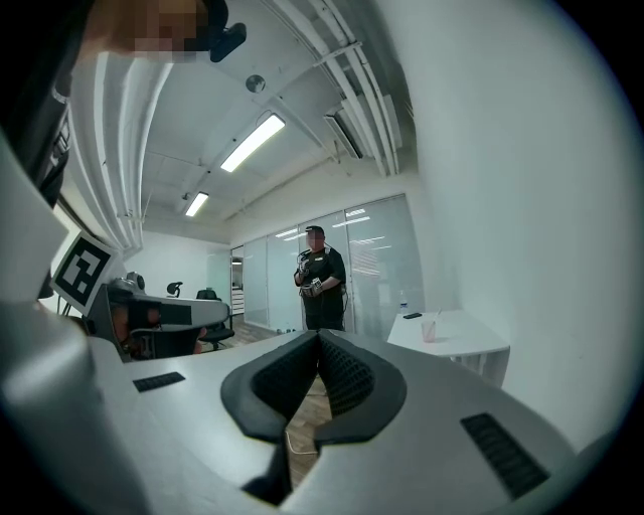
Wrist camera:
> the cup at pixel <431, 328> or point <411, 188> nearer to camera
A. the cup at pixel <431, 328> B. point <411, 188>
A
